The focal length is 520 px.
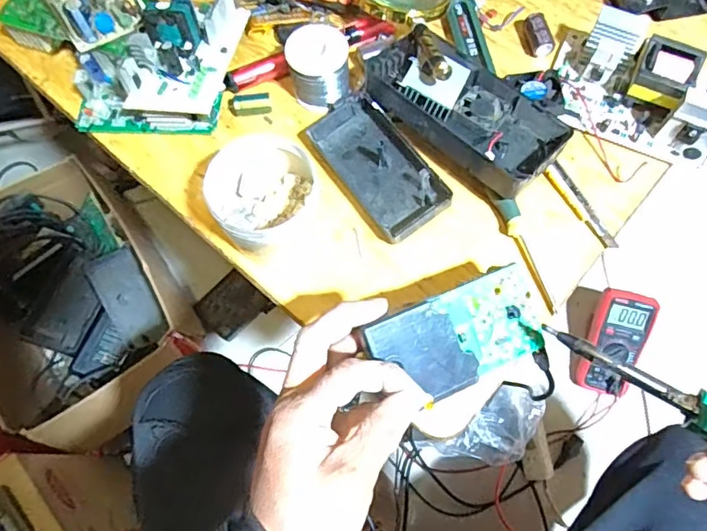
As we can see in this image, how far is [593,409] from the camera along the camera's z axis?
0.88 metres

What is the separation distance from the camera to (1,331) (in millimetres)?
850

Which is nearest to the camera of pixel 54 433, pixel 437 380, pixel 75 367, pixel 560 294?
pixel 437 380

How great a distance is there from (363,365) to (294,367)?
44mm

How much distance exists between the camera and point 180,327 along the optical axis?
81.6cm

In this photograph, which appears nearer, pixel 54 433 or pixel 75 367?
pixel 54 433

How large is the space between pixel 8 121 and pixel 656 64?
939 mm

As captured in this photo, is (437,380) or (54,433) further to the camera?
(54,433)

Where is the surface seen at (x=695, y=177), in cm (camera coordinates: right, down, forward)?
(73.9, -19.1, 106.4)

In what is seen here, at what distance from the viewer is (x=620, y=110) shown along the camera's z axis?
0.46 meters

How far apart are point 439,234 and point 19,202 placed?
2.491ft

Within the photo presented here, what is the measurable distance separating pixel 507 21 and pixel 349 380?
15.71 inches

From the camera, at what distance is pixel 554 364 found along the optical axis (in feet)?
2.99

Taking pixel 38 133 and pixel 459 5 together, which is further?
pixel 38 133

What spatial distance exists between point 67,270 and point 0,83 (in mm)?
297

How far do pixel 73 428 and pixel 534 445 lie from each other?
68.0cm

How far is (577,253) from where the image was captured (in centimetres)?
41.8

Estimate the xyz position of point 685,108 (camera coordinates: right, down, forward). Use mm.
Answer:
(276, -130, 410)

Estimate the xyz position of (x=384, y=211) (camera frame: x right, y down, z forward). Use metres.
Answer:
(0.027, -0.045, 0.438)

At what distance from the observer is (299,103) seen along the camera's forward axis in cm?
48.7

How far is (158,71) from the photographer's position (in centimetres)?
45.9

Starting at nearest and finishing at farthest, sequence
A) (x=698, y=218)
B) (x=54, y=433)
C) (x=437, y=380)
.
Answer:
(x=437, y=380) < (x=54, y=433) < (x=698, y=218)

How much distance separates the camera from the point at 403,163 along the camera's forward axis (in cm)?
45.0
